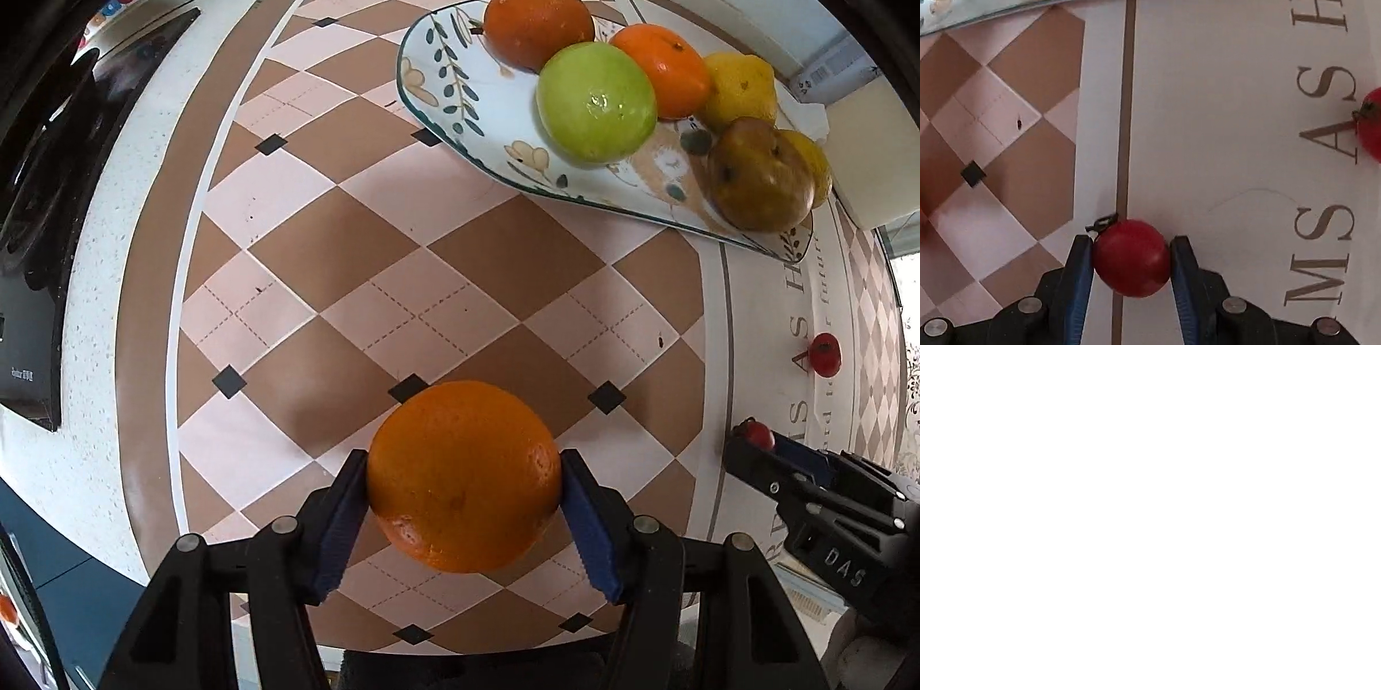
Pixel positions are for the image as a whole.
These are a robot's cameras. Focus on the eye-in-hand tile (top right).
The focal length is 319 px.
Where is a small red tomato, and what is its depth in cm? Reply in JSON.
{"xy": [1131, 256], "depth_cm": 10.4}
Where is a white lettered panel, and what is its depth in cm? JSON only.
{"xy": [1235, 83], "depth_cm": 12.3}
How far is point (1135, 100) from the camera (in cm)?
13.3
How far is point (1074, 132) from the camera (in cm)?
14.0
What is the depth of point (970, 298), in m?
0.15
